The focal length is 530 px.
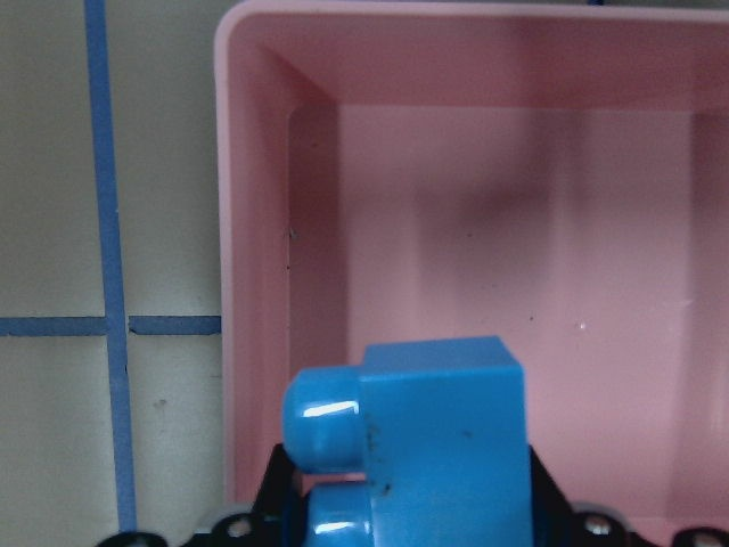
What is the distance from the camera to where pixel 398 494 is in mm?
126

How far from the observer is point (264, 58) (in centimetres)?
18.9

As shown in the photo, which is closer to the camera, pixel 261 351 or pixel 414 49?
pixel 414 49

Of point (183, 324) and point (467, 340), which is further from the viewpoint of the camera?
point (183, 324)

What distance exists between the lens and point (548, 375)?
28.8 cm

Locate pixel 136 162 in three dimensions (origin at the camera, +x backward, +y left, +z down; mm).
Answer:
(-272, 119, -58)

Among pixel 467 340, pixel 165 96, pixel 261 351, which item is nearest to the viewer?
pixel 467 340

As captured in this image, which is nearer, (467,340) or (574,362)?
(467,340)

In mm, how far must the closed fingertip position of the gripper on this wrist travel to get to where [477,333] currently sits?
135

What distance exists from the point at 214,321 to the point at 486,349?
0.599 ft

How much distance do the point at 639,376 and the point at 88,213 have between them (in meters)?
0.307

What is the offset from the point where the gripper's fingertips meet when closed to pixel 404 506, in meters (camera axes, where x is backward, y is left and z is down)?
(0.034, 0.004, -0.002)

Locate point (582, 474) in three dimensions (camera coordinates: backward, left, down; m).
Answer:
(-0.296, -0.120, 0.111)

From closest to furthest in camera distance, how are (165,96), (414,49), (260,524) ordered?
(260,524), (414,49), (165,96)

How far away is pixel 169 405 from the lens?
28.7 cm

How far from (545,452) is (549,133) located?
6.81 inches

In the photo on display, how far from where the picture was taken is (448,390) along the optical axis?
12.6 centimetres

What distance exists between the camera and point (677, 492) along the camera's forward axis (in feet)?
0.980

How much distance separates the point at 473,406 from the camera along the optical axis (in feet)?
0.411

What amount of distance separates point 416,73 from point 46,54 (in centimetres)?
18.9

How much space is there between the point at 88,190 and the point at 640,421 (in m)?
0.322

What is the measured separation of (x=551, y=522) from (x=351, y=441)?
50 millimetres

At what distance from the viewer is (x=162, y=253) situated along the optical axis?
0.911 feet

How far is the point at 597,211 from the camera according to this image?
0.914ft

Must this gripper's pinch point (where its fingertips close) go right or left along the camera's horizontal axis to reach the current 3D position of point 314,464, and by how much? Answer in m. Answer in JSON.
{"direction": "left", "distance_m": 0.026}

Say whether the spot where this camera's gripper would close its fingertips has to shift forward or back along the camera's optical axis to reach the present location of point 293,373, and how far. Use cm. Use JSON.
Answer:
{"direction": "forward", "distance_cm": 12.2}

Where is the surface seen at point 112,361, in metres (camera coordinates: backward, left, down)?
(-0.283, 0.137, 0.046)
